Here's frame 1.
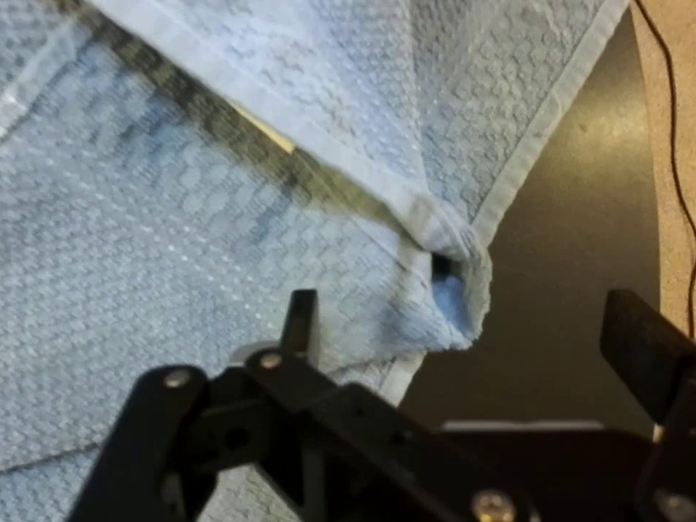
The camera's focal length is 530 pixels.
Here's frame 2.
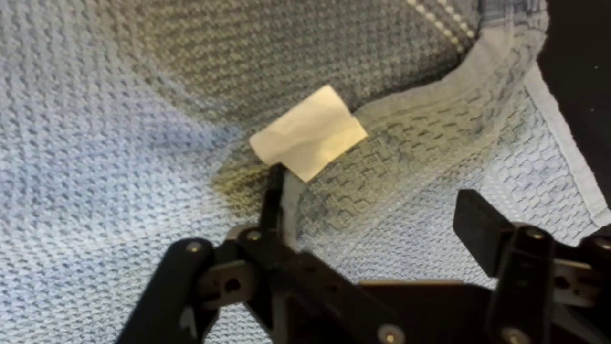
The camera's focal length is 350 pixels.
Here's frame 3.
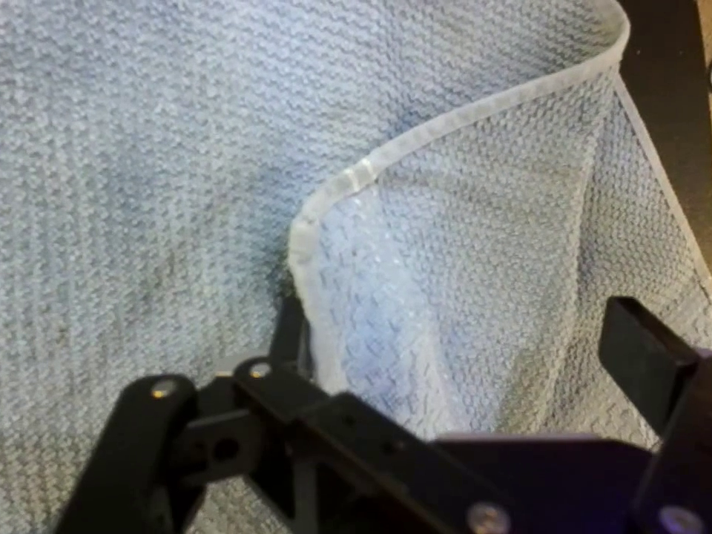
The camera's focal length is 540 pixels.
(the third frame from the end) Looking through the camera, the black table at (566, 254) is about 25.6 cm away.
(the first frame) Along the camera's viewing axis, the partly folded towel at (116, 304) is 18.3 cm out.
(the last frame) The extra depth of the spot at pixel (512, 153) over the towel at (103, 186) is 5.6 cm.
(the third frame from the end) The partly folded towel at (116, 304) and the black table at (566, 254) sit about 20.0 cm from each other.
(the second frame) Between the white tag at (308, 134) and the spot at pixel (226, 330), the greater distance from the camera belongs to the spot at pixel (226, 330).
